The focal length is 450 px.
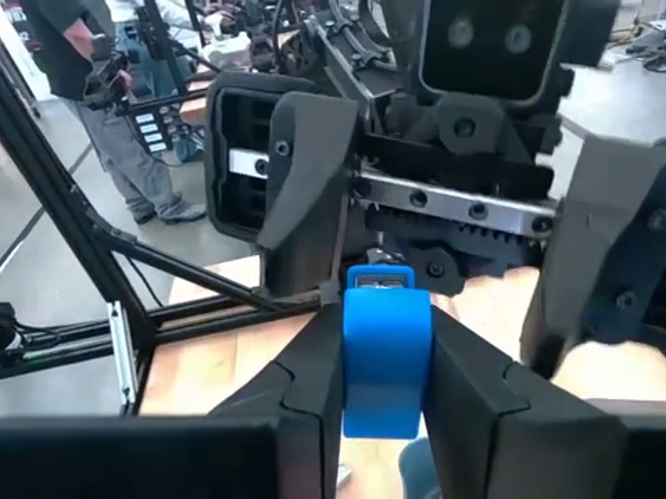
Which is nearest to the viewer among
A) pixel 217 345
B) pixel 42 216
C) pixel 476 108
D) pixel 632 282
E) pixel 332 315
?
pixel 332 315

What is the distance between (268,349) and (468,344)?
2.135 feet

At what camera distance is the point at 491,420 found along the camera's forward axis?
6.2cm

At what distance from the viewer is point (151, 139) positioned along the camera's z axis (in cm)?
195.1

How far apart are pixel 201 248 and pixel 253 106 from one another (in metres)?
2.354

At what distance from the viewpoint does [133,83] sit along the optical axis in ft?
6.327

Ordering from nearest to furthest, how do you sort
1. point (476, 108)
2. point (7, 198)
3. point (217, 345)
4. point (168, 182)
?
point (476, 108), point (217, 345), point (168, 182), point (7, 198)

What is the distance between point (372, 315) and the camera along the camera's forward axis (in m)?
0.089

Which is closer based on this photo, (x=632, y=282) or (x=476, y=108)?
(x=632, y=282)

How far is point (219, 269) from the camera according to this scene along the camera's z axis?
0.888 meters

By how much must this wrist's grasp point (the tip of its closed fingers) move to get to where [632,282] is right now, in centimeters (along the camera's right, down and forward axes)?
(7.3, -0.9, 1.6)

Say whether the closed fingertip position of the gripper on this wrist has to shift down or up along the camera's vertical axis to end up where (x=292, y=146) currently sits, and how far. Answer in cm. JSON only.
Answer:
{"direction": "up", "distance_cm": 5.4}

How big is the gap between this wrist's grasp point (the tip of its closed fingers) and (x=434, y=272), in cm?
6.5

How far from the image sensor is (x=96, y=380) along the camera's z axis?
1866 mm

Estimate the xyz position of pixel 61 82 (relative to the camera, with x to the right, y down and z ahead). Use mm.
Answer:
(-1099, -678, 1823)

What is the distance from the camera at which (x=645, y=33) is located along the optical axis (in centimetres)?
396.7

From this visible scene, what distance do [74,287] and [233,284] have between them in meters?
2.152

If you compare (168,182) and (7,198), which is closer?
(168,182)

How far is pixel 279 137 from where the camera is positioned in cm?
15.6

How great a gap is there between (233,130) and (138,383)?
631 mm

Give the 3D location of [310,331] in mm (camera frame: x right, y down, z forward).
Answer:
(-4, 16, 87)

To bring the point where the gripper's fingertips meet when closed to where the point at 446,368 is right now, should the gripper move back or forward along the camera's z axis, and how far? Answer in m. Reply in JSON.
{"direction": "back", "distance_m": 0.030}

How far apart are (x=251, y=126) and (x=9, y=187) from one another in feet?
14.870

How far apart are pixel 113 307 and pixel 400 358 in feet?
2.297

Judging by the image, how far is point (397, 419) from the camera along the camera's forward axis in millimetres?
95

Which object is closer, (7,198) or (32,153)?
(32,153)

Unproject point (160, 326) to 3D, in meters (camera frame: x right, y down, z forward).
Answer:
(-0.296, 0.132, 0.774)
